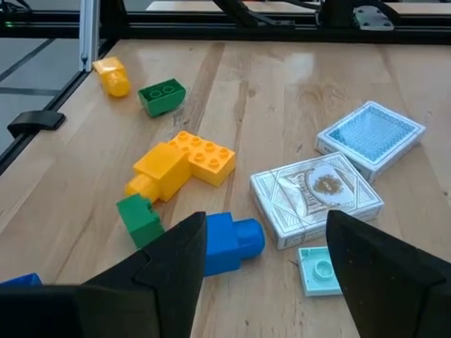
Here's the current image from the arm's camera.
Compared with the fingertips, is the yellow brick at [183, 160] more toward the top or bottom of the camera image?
top
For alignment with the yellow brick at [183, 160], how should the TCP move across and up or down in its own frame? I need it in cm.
5.8 to the left / 3.0 down
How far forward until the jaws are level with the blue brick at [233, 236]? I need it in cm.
8.3
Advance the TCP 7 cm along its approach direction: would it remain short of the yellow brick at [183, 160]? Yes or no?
yes
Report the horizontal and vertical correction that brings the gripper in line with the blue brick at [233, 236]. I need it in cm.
1.3 to the left / 6.0 down
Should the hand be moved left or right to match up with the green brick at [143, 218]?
left
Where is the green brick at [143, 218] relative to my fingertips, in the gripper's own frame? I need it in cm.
7.9 to the left / 5.4 down / 9.8 forward
